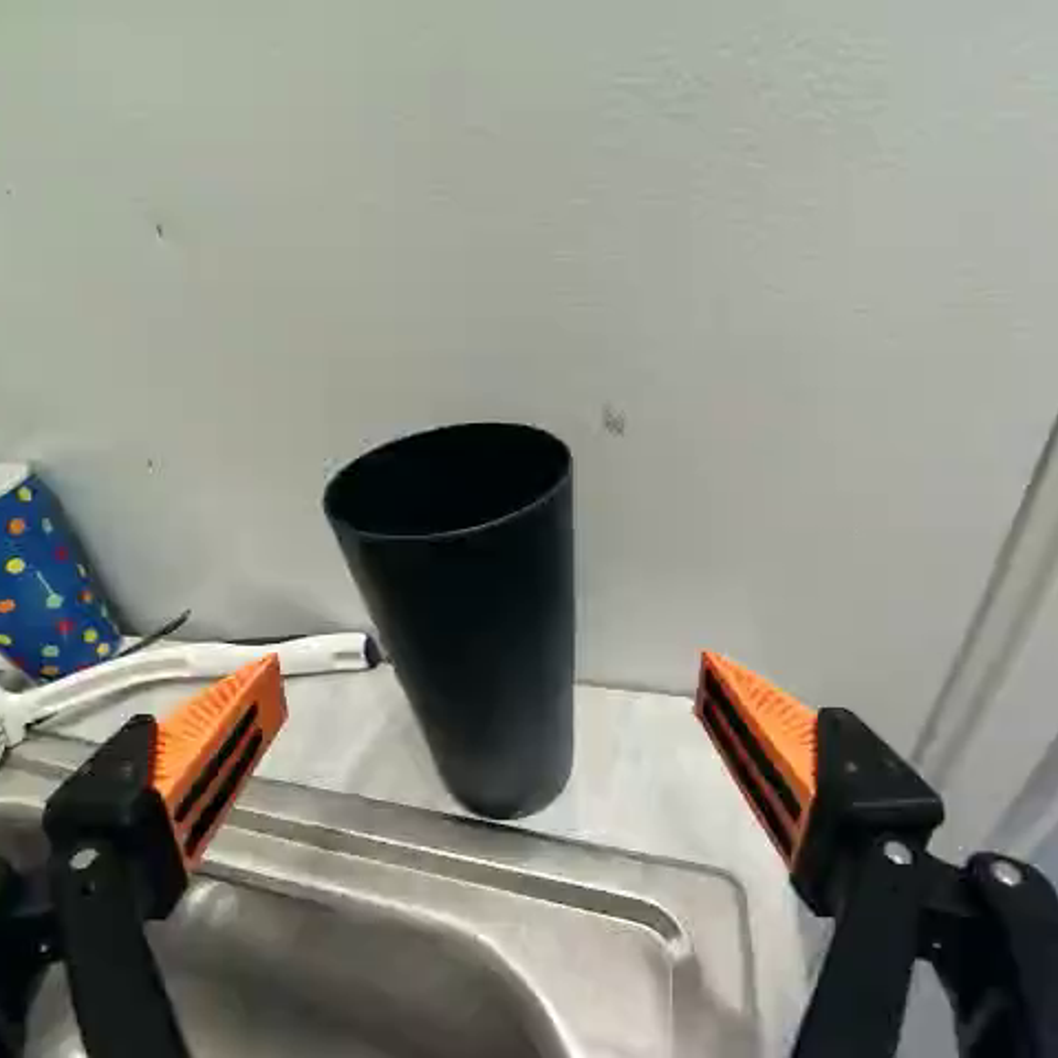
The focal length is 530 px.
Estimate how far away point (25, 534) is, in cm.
33.1
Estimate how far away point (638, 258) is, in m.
0.192
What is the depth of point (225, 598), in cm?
36.9
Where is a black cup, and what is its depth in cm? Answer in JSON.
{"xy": [497, 651], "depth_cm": 18.4}
